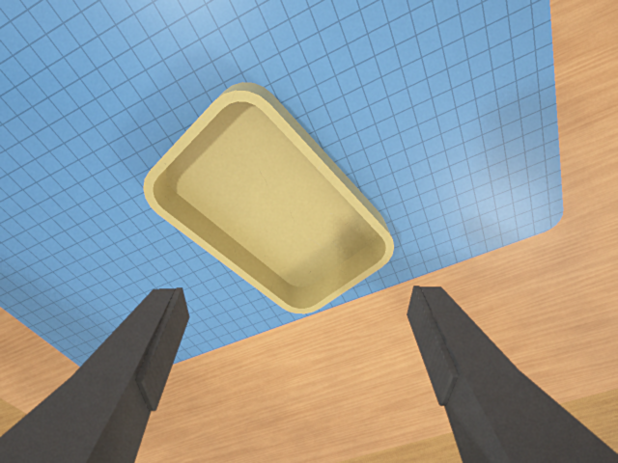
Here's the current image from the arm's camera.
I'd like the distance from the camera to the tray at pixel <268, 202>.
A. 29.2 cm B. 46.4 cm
A
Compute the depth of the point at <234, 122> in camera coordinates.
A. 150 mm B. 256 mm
B
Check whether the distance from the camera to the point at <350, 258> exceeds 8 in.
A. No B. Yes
B
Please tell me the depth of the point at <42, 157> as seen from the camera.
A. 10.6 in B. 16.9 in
A
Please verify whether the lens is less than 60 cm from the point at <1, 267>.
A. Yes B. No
A
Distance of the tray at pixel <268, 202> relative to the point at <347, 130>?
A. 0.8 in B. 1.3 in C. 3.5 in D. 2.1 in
C
